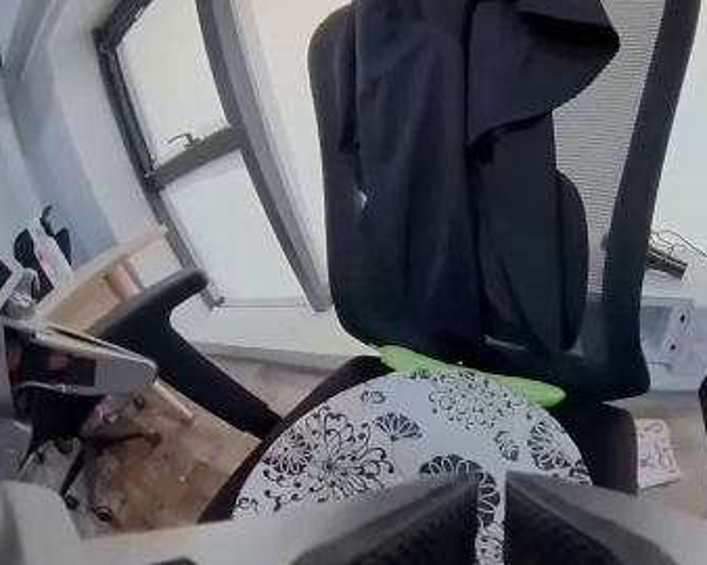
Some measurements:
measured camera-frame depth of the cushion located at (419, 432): 34.1cm
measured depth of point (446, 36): 29.3cm
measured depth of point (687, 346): 43.1cm
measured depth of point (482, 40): 27.0cm
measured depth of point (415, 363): 41.8cm
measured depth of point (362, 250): 43.0cm
